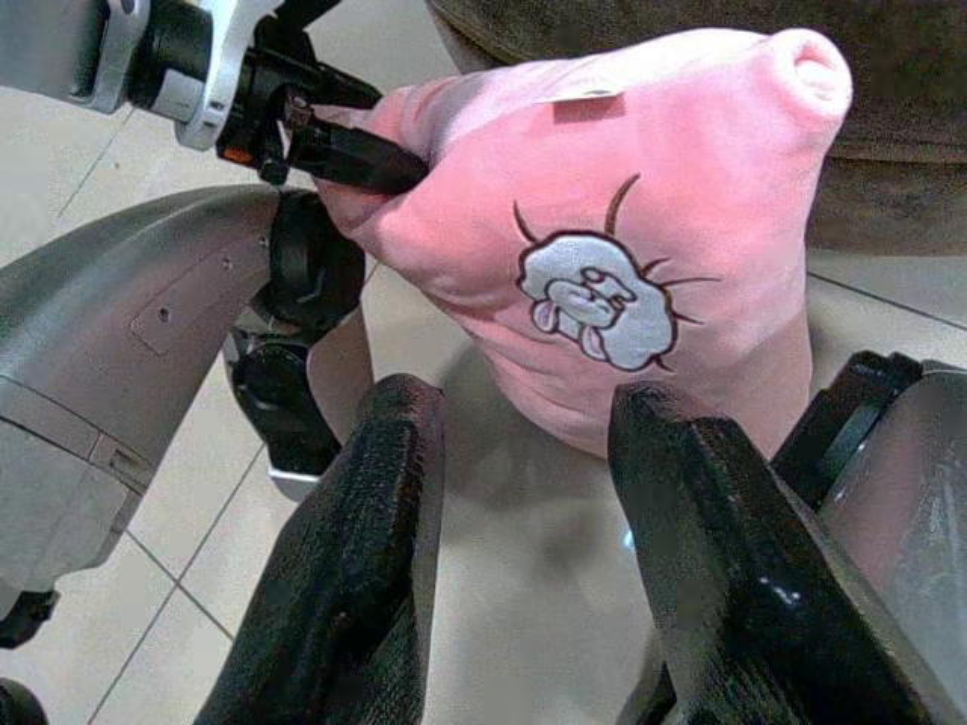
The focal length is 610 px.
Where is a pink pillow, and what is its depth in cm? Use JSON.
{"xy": [609, 210], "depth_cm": 24.6}
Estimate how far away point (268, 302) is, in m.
0.362
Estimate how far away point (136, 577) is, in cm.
69.5
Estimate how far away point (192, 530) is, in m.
0.689
